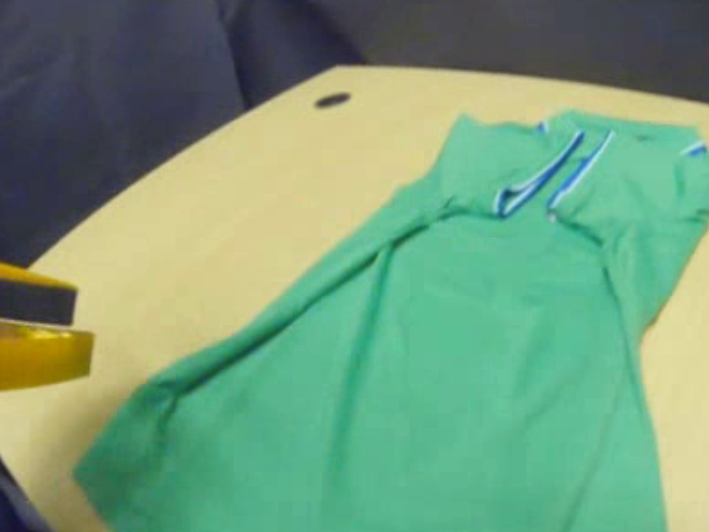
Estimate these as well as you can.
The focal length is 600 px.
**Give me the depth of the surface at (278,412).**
363mm

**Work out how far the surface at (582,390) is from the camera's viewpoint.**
314mm

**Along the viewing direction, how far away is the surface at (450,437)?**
314mm

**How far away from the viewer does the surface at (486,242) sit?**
452mm

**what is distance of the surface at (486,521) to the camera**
265mm

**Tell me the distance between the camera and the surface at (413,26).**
827mm

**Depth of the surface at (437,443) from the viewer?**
313mm

